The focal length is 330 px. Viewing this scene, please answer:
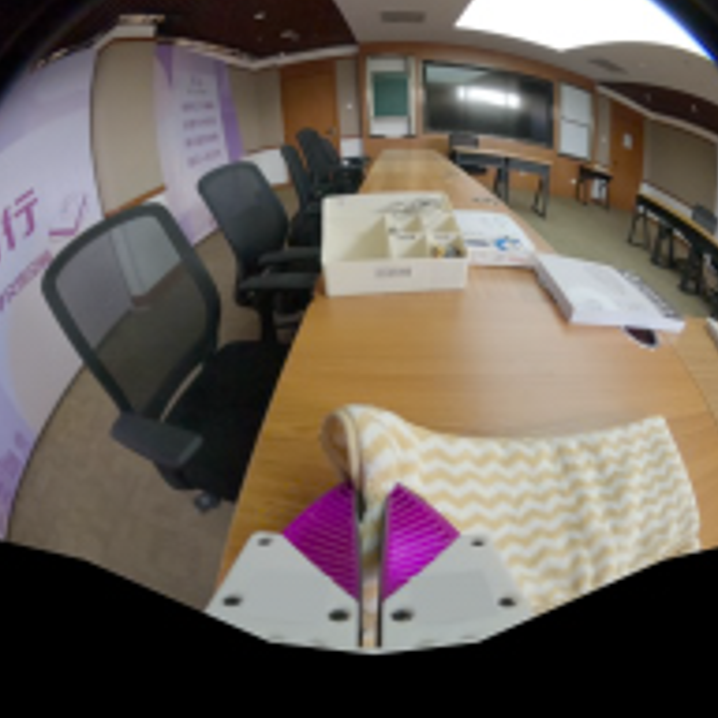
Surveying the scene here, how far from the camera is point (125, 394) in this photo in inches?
22.93

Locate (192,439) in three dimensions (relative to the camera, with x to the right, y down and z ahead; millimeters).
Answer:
(-252, 121, 438)

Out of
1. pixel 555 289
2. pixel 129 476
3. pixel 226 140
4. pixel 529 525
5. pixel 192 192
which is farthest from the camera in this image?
pixel 226 140

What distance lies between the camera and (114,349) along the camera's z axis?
568 mm

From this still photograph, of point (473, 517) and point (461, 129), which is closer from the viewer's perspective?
point (473, 517)

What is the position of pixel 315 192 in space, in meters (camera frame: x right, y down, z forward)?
(-0.291, -1.086, 1.936)

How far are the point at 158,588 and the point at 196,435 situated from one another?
0.807 meters

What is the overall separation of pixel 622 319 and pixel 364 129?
5.493 meters

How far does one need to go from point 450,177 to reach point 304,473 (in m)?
1.450

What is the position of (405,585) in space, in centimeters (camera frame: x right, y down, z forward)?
(1.2, 6.2, 7.3)

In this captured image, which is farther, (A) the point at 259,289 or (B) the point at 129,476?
(B) the point at 129,476

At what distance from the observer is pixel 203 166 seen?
2.915 m

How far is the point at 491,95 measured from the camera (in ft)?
12.031

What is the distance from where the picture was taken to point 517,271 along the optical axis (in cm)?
52.6

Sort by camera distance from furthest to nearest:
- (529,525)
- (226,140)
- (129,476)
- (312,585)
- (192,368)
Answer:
1. (226,140)
2. (129,476)
3. (192,368)
4. (529,525)
5. (312,585)

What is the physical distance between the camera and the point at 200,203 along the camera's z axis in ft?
9.915

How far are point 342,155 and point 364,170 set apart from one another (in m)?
3.127

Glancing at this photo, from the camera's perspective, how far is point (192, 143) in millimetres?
2600

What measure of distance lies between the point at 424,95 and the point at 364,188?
182.84 inches

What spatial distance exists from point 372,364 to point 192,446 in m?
0.299

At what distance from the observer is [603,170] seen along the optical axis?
407.2 cm

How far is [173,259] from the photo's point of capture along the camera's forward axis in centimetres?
75.4

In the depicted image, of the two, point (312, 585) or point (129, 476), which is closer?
point (312, 585)
